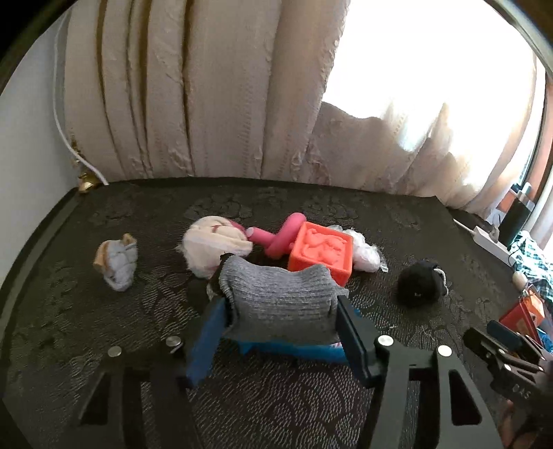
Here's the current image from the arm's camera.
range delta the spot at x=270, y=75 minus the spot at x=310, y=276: 4.4 inches
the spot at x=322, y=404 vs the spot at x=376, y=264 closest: the spot at x=322, y=404
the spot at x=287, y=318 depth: 4.4 inches
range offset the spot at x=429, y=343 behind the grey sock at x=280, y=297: 2.1 inches
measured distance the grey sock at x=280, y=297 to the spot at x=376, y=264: 5.9 inches
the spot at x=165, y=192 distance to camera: 11.6 inches
